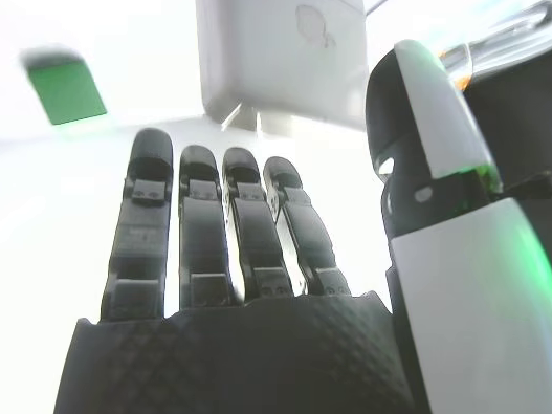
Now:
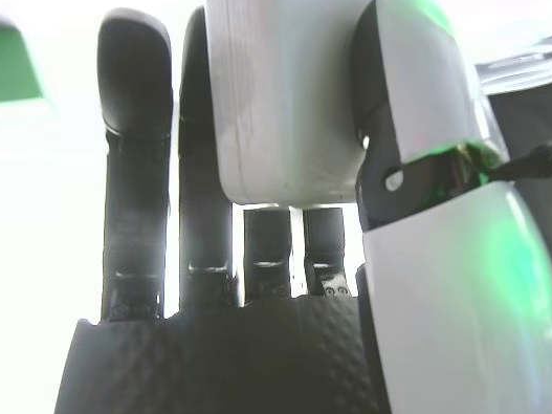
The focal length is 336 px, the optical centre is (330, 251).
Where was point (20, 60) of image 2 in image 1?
[85, 83]
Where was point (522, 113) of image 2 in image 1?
[533, 90]
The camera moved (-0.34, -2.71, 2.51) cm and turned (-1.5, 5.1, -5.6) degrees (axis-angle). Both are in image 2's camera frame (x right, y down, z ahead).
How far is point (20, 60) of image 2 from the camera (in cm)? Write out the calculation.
Match in image 1: (85, 83)
Lens distortion: too large to triangulate
Depth by eye ~ 14.3 cm
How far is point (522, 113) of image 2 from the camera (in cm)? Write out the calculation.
Match in image 1: (533, 90)
Lens distortion: too large to triangulate
Depth by eye ~ 65.3 cm
